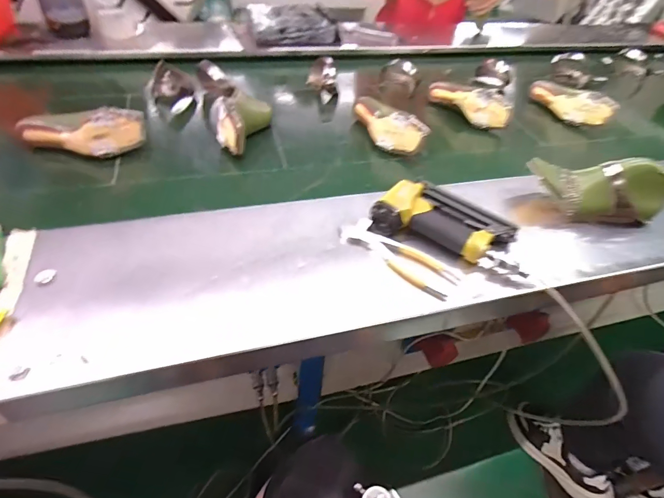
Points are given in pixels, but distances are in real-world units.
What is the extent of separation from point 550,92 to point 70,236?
3.752ft

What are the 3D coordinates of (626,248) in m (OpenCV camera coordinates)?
(0.479, -0.001, 0.618)

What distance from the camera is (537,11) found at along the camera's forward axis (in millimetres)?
1831

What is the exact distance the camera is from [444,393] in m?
1.019

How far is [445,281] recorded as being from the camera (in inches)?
20.98

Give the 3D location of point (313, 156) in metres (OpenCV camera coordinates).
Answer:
(-0.038, -0.189, 0.772)

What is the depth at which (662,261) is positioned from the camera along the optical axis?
59.5 cm

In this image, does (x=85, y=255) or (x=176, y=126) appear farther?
(x=176, y=126)

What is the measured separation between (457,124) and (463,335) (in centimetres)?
51.7

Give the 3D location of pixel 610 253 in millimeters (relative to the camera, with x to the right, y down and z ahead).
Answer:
(445, 8, 609)

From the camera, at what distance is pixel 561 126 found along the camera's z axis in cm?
100.8

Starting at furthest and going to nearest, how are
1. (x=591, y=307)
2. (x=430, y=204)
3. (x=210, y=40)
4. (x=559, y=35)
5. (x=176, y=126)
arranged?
(x=559, y=35) > (x=210, y=40) > (x=176, y=126) > (x=591, y=307) > (x=430, y=204)

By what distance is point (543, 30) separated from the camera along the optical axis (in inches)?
72.10

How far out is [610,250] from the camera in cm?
61.7

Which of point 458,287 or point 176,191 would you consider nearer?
point 458,287

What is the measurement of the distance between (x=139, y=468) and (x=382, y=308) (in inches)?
32.37

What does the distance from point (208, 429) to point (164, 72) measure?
0.893 metres

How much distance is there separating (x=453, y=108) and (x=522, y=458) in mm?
951

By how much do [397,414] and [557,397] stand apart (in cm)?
42.7

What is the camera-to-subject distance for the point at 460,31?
1.572 meters

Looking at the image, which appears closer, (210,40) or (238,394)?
(238,394)

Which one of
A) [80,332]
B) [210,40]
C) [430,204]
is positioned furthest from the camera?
[210,40]

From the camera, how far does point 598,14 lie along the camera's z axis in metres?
1.821
